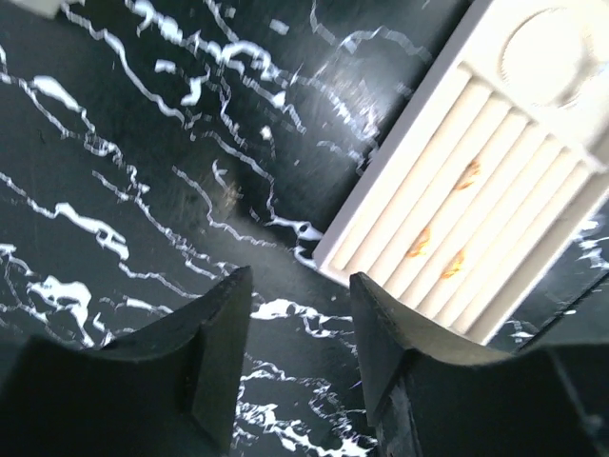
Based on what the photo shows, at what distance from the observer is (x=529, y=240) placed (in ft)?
0.81

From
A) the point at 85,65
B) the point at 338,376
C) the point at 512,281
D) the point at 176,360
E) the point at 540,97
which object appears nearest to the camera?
the point at 176,360

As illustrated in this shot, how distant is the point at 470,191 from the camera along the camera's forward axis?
235mm

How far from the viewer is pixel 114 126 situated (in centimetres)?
21.9

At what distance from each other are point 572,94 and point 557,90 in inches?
0.43

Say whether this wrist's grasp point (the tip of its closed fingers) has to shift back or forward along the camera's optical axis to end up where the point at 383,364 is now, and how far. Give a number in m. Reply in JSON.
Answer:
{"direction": "back", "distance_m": 0.058}

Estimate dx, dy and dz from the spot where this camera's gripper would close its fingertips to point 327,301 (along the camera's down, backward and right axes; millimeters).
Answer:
(31, -118, 18)

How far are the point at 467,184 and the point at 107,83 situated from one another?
0.738 ft

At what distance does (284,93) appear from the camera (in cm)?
22.2

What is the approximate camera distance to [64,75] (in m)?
0.21

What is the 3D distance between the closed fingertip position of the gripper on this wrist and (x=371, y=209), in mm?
101

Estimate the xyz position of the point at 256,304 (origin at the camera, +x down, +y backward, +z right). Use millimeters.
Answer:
(51, -263, -35)

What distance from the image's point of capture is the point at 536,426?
3.9 cm

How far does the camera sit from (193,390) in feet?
0.24

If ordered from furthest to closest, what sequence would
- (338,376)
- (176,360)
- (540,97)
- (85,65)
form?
1. (338,376)
2. (540,97)
3. (85,65)
4. (176,360)

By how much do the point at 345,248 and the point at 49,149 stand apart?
0.19m

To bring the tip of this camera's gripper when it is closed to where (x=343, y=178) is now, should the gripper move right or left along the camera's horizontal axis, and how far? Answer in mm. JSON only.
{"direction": "right", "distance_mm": 27}

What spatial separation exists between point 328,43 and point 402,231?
0.12 m

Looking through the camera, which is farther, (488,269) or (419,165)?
(488,269)

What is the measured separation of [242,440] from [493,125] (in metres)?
0.30

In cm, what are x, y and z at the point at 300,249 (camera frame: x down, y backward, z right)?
(1.2, -25.3, -0.4)

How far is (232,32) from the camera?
20.9cm

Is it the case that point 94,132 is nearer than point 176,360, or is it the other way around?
point 176,360

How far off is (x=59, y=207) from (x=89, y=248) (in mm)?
31

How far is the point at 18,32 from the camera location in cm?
20.1

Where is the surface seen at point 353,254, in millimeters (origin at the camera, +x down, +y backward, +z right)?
(15, -243, 31)
